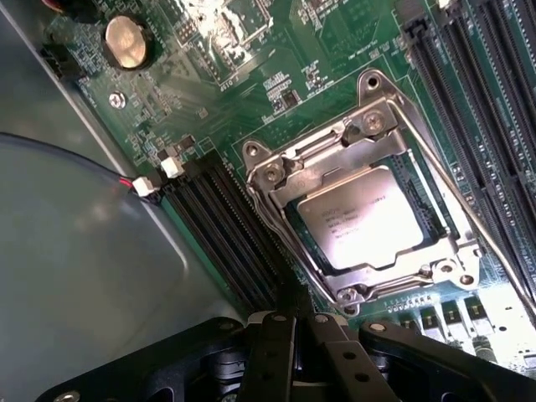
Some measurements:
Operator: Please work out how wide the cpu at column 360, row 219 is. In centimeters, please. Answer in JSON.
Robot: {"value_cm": 4.2}
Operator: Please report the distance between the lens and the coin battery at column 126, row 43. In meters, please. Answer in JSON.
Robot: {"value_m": 0.138}
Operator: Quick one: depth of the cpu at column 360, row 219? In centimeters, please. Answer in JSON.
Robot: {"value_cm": 13.8}
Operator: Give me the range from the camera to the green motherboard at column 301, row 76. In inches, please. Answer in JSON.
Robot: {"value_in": 5.1}
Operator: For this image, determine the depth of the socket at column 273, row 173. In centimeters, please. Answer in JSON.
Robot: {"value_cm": 14.4}
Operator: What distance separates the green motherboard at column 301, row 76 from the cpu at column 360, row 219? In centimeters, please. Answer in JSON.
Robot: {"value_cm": 6.3}
